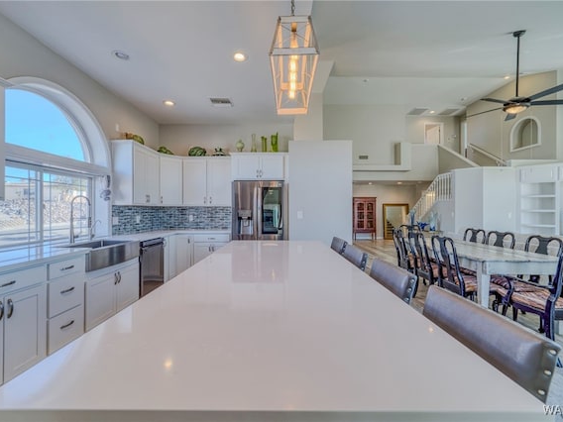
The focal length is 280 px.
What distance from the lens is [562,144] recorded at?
21.4ft

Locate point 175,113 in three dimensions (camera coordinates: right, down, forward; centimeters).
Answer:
(-174, -161, 460)

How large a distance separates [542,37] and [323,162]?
11.7ft

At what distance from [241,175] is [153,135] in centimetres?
182

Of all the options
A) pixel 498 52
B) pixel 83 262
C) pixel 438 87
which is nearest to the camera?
pixel 83 262

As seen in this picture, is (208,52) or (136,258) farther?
(136,258)

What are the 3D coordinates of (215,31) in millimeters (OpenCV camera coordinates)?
(-578, -1577, 2445)

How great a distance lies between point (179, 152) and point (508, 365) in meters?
5.41

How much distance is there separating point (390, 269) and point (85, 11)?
114 inches

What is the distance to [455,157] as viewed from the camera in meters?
8.92

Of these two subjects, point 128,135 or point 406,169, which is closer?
point 128,135

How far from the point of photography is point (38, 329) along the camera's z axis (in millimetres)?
1959

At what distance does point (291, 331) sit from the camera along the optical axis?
79 centimetres

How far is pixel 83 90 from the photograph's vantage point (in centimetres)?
321

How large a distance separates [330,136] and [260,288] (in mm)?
8756

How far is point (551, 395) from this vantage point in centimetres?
182

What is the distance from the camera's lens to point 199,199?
195 inches

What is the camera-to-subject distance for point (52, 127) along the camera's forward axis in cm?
299

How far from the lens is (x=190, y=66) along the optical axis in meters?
3.06

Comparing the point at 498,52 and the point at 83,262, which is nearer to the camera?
the point at 83,262

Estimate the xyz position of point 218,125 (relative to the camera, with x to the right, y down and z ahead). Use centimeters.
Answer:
(-119, -161, 525)

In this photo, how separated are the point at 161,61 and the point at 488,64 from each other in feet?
17.6

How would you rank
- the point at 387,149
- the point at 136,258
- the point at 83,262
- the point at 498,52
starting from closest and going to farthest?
the point at 83,262 → the point at 136,258 → the point at 498,52 → the point at 387,149
